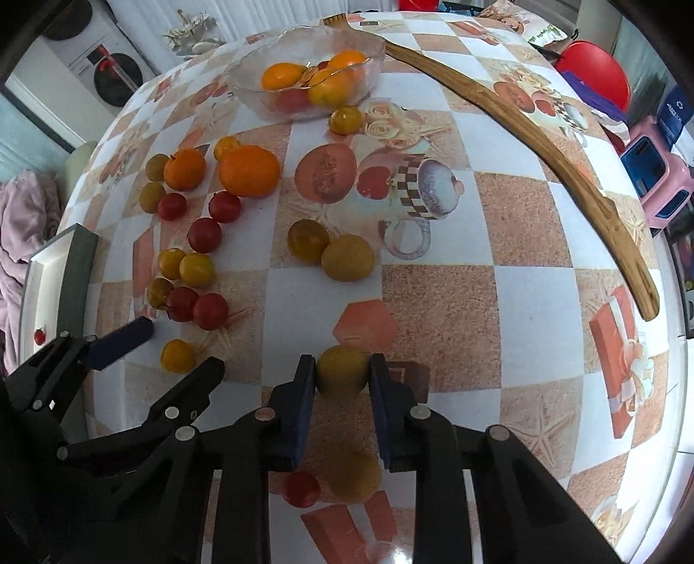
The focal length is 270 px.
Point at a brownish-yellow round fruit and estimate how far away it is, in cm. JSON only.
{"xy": [348, 259], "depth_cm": 12.4}
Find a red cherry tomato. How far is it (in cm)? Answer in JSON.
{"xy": [299, 486], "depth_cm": 10.5}
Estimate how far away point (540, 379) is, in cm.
10.9
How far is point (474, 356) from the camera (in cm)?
12.0
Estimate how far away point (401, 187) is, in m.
0.149
